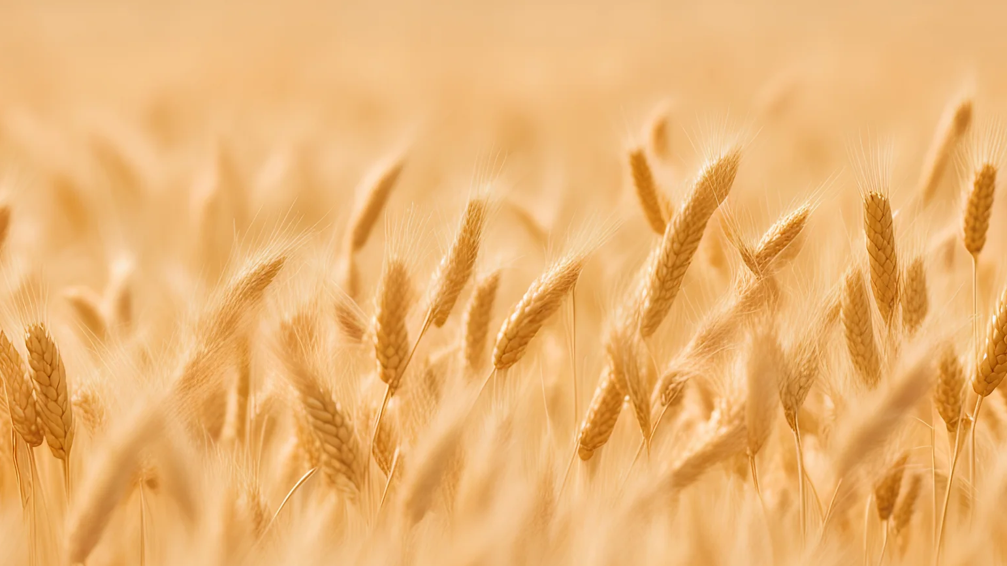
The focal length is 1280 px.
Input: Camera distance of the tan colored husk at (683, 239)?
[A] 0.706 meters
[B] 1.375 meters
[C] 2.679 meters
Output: A
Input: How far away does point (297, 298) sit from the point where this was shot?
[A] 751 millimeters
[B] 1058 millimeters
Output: A
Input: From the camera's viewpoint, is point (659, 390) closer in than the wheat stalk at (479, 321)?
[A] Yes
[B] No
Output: A
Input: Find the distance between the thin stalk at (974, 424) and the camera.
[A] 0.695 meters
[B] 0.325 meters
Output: A
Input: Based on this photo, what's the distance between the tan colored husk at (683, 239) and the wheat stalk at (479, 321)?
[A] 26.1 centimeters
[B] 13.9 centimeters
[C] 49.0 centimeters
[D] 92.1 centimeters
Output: B
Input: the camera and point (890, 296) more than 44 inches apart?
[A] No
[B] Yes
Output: A
